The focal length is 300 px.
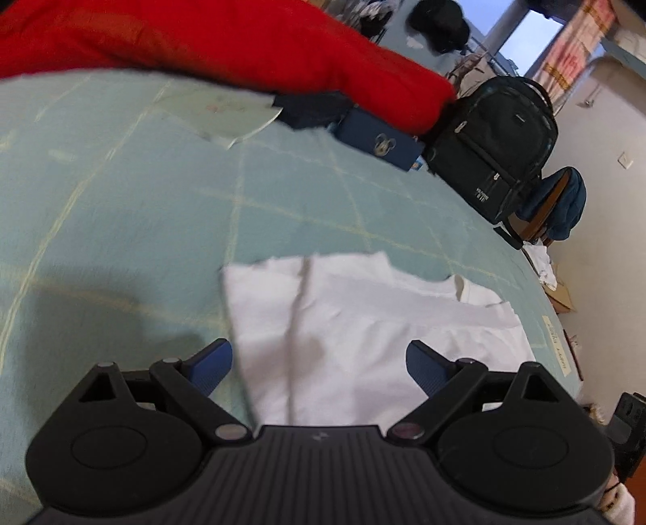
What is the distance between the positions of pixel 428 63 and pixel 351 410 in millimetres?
2126

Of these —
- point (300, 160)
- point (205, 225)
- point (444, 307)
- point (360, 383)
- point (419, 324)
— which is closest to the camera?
point (360, 383)

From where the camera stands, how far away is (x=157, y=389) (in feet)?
0.27

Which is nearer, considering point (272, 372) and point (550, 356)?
point (272, 372)

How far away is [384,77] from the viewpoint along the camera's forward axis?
0.66 metres

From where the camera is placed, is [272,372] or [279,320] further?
[279,320]

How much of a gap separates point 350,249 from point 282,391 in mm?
189

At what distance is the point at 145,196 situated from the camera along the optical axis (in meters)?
0.24

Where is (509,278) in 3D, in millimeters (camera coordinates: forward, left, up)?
(577, -423, -12)

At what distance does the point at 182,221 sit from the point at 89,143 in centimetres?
17.1

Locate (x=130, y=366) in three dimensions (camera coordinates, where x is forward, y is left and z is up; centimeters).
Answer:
(15.4, 11.7, -5.7)

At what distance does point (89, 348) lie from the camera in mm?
144

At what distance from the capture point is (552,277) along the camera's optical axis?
3.813 ft

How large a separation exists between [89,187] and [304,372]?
0.25 metres

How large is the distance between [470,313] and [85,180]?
0.46 meters

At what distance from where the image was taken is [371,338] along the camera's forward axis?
0.27 metres

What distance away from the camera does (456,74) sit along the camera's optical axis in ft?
5.38

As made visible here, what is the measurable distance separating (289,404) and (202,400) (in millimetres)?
135

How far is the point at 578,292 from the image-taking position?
127.1 cm

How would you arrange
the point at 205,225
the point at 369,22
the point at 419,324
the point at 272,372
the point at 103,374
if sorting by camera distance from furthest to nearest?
the point at 369,22, the point at 419,324, the point at 205,225, the point at 272,372, the point at 103,374

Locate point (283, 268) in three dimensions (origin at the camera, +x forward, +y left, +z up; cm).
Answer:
(27.1, 3.3, 0.5)

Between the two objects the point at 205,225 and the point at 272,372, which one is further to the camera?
the point at 205,225

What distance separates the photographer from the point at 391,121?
0.73 meters
